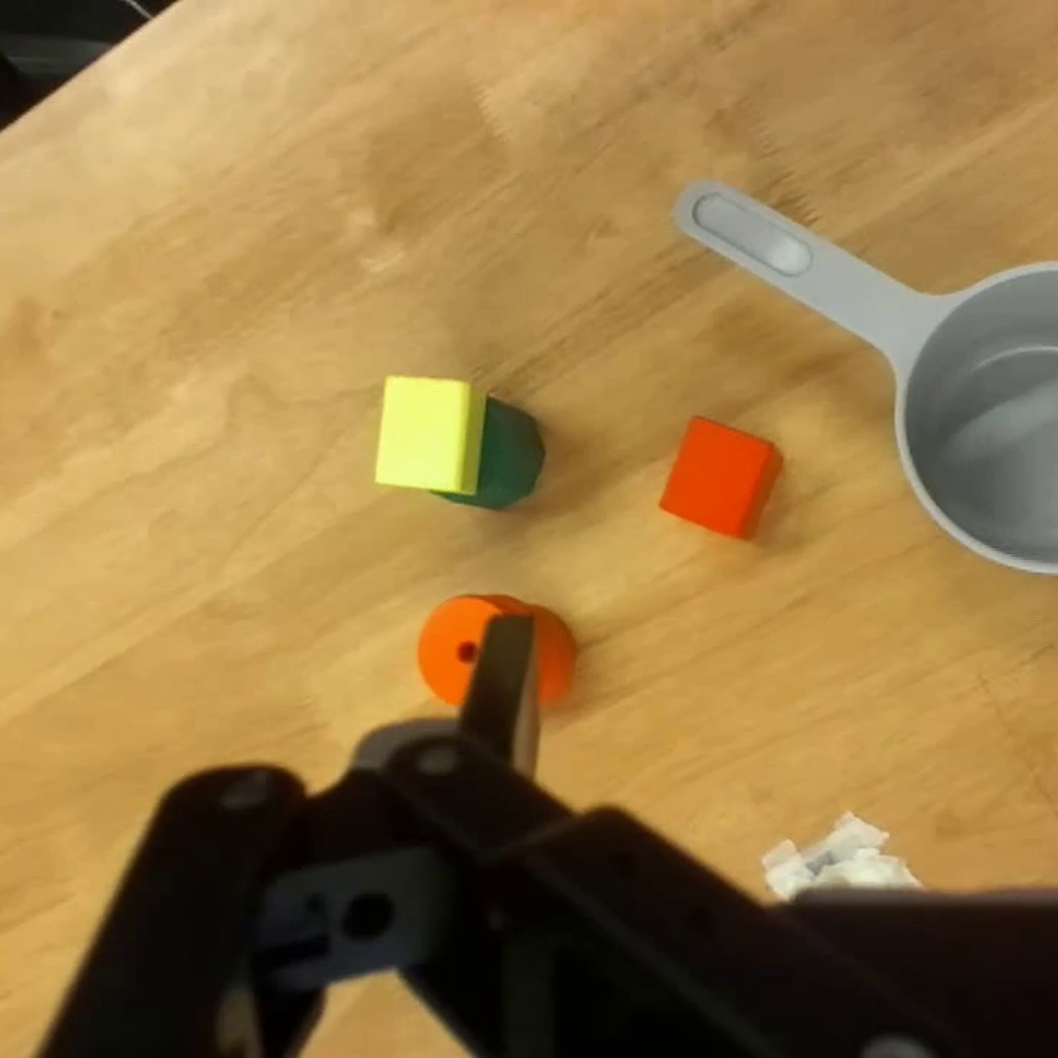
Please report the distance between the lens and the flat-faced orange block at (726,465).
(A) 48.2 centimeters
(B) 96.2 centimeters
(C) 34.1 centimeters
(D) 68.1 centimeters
C
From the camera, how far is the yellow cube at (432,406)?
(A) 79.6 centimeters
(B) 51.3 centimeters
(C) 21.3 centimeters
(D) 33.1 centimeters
D
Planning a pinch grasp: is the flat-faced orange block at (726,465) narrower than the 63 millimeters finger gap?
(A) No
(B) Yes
B
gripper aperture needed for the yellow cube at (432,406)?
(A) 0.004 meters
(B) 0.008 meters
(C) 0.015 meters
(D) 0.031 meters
D
